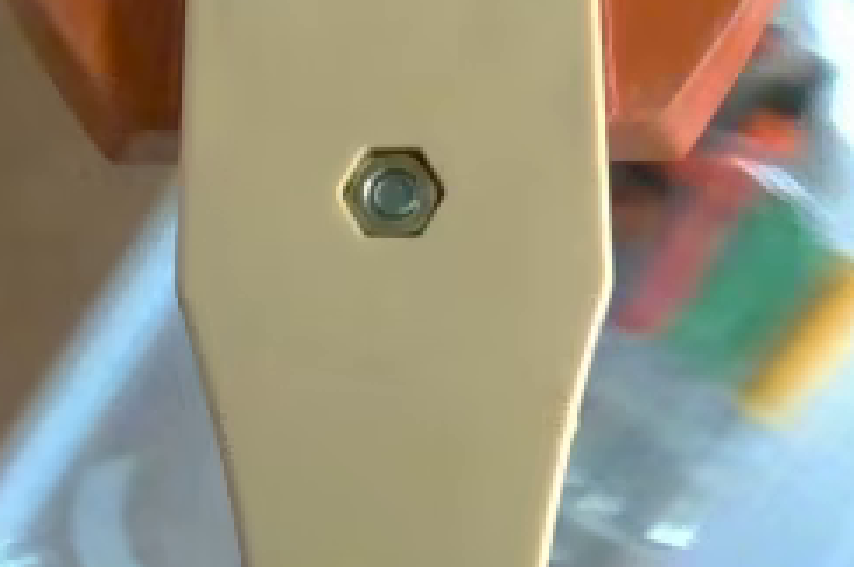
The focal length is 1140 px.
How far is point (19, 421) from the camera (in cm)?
31.5
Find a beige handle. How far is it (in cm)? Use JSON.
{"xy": [390, 33], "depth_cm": 8.5}
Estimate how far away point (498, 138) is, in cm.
8.5
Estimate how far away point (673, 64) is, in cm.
9.1
